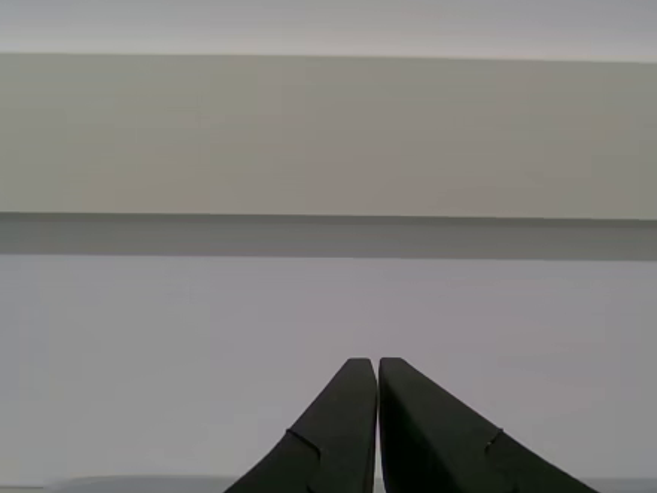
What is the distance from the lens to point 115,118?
0.453m

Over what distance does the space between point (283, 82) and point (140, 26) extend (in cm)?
12.1

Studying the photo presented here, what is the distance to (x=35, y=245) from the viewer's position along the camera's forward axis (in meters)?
0.519

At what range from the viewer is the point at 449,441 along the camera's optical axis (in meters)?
0.069

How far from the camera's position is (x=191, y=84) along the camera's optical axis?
447 mm

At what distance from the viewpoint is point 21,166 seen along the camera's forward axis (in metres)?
0.462

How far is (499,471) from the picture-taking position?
0.062m

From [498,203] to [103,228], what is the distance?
0.339m

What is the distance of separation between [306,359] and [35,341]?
26.0cm

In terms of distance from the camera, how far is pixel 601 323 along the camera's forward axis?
1.808 ft

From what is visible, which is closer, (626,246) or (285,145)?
(285,145)

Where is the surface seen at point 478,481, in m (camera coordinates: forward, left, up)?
(0.059, -0.016, -0.025)

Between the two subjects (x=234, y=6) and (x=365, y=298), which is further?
(x=365, y=298)

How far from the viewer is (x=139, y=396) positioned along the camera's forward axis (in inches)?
22.19

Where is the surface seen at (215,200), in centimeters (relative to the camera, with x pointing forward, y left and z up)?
(47.3, 9.1, 3.7)

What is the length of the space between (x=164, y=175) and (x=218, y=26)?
0.122 meters

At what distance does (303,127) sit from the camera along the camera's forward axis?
1.502 ft

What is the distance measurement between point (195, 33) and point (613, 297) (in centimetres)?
43.2

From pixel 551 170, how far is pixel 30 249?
17.82 inches

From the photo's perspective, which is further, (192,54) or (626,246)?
(626,246)

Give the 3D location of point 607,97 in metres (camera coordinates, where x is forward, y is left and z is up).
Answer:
(0.455, -0.212, 0.113)
